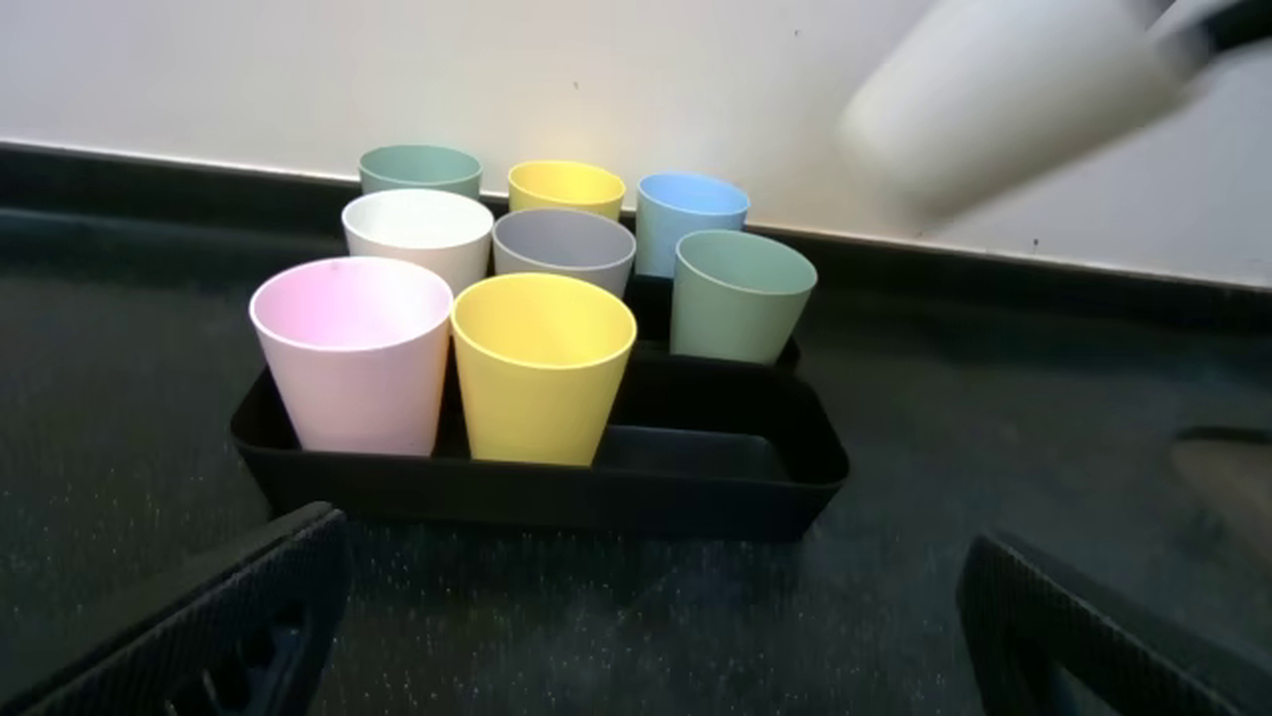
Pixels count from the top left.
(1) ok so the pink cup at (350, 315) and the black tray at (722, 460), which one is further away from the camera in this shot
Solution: the black tray
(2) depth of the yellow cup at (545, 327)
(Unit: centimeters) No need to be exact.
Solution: approx. 30 cm
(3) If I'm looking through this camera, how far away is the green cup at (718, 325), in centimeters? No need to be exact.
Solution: approx. 33 cm
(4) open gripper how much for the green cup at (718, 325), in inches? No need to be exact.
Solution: approx. 3 in
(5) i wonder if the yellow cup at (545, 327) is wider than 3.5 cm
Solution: yes
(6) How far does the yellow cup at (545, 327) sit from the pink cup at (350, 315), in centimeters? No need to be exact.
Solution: approx. 8 cm
